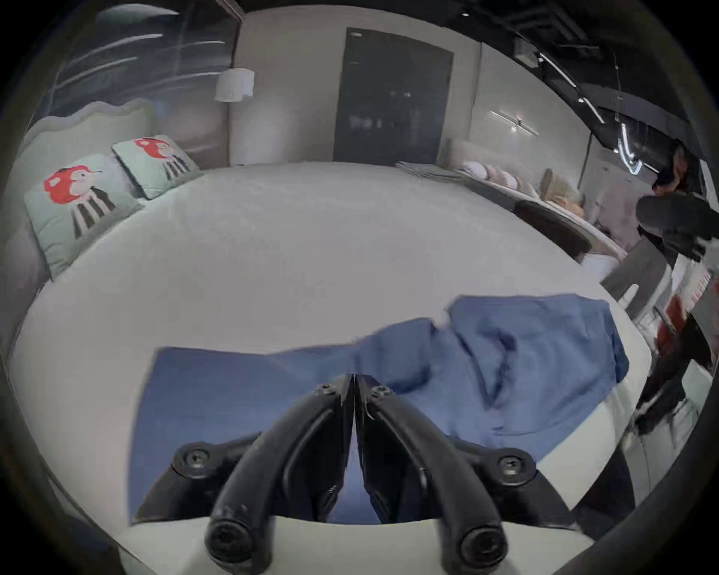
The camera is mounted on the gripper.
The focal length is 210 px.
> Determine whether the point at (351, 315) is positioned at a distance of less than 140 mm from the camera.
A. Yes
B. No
B
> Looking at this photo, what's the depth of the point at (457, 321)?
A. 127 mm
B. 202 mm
B
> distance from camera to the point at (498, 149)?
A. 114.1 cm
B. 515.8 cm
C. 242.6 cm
C
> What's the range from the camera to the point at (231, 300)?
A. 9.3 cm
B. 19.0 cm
B
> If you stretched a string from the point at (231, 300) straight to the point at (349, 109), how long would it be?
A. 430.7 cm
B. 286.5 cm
B
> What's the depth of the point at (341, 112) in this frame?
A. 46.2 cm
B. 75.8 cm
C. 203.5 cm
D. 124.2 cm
C
